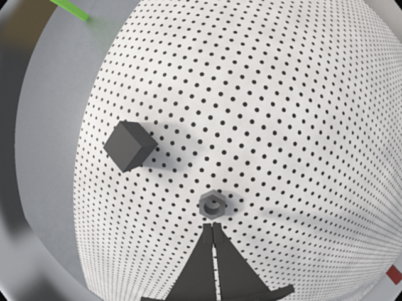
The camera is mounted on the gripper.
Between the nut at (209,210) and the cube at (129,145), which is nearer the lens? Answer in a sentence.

Of the nut at (209,210) and the cube at (129,145), the one nearer the lens is the cube.

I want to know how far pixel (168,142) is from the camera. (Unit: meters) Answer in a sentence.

From the lens, pixel (168,142) is about 0.153 m away.

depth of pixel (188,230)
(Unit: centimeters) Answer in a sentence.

Along the camera's viewing axis, pixel (188,230) is 16.2 cm out.

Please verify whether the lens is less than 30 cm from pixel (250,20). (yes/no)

Yes

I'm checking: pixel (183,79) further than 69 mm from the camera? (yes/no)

Yes

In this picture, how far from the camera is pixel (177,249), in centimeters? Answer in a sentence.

Looking through the camera, pixel (177,249) is about 16.9 cm away.

